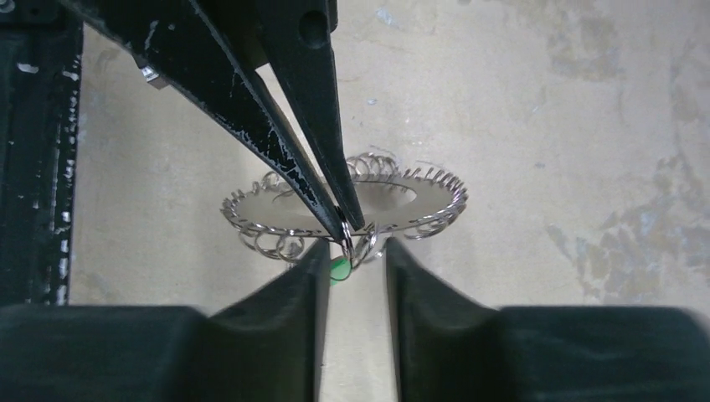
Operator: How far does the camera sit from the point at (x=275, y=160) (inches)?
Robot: Approx. 4.4 inches.
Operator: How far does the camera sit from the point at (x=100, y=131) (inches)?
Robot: Approx. 10.6 inches.
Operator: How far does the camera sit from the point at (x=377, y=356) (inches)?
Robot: Approx. 10.3 inches.
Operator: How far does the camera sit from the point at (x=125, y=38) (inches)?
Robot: Approx. 3.0 inches.
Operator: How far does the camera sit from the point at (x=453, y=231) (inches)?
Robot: Approx. 11.5 inches.
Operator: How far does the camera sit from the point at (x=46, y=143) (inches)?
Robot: Approx. 10.2 inches.
